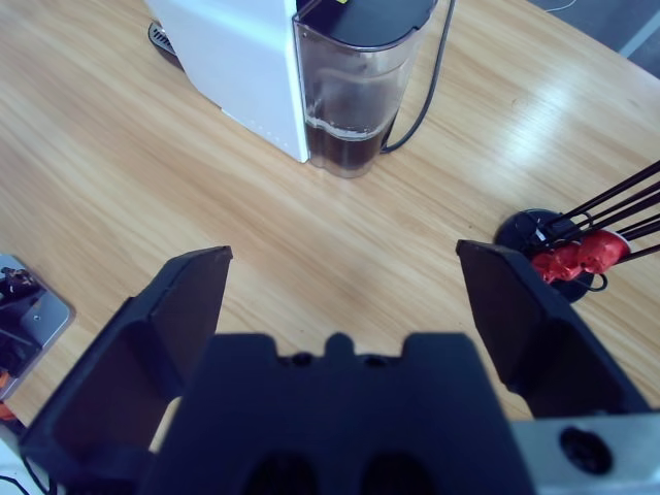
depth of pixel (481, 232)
About 34.6 cm from the camera.
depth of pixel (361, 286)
About 32.5 cm from the camera.
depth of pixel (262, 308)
About 31.4 cm from the camera.
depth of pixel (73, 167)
About 34.4 cm from the camera.
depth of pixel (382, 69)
About 21.2 cm from the camera.
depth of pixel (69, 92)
About 36.9 cm from the camera.
